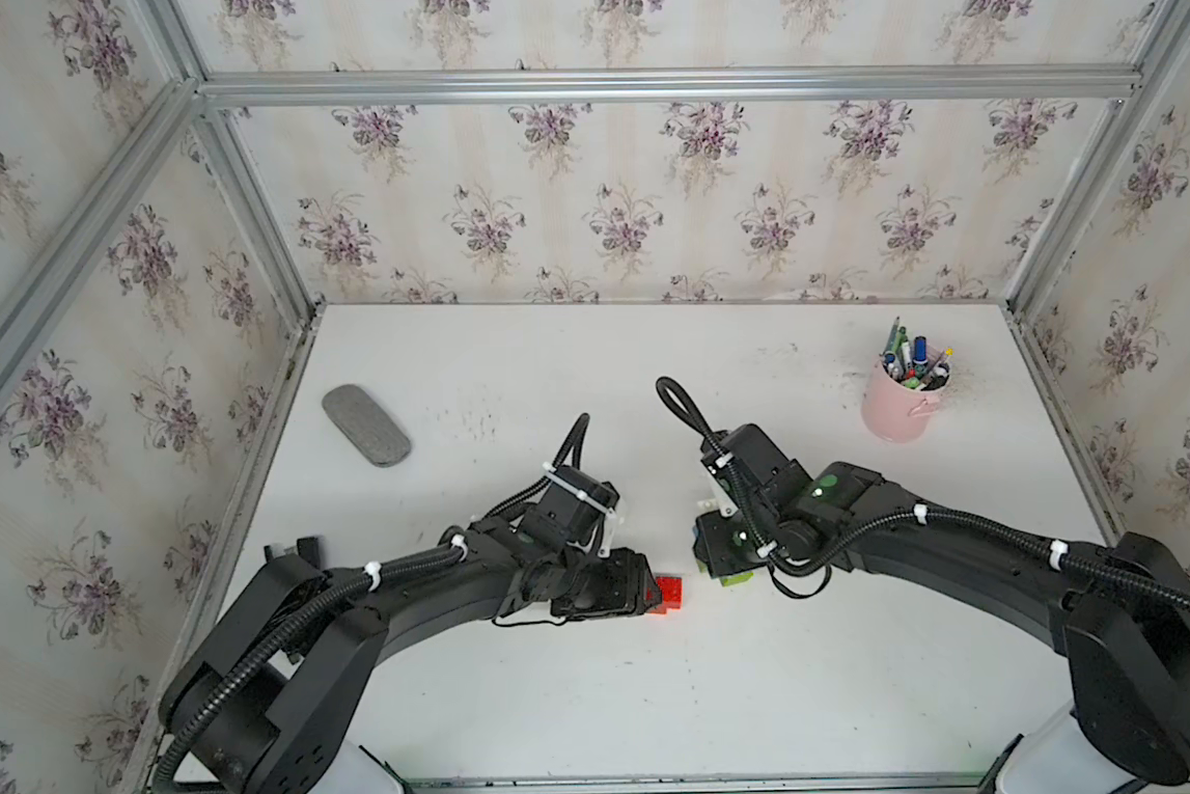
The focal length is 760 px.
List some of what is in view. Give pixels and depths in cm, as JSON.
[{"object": "black stapler", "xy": [303, 547], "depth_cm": 92.8}, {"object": "grey oval eraser", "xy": [349, 406], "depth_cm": 105.4}, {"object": "pink pen cup", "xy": [892, 411], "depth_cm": 99.5}]
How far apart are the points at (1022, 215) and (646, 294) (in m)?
0.586
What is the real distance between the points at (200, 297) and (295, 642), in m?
0.724
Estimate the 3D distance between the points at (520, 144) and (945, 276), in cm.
70.9
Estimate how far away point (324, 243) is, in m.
1.158
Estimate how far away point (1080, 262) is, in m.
1.139
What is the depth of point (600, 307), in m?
1.251
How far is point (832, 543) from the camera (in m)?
0.599
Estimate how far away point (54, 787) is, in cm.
73.2
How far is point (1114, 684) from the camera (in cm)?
44.6
